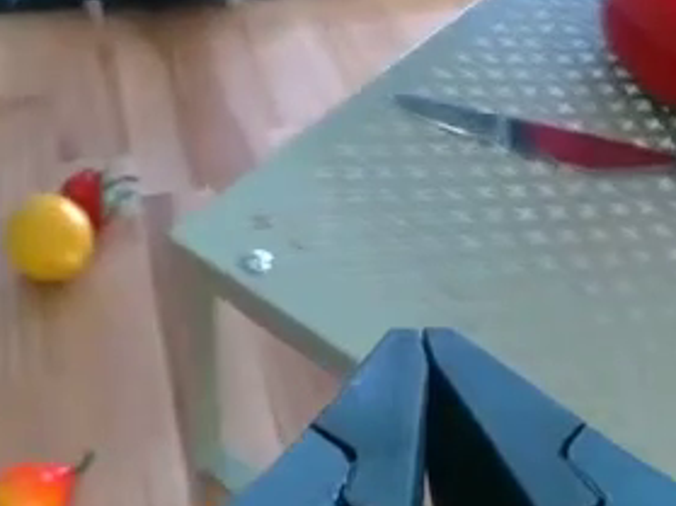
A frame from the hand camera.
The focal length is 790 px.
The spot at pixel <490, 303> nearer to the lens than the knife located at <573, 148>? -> yes
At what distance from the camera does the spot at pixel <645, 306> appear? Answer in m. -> roughly 0.242 m
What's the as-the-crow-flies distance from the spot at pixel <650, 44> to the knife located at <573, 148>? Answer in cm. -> roughly 5.0 cm
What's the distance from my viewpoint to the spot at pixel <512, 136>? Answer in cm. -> roughly 28.8 cm
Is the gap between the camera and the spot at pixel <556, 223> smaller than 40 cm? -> yes
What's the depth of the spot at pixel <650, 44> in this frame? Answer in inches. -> roughly 11.3 in
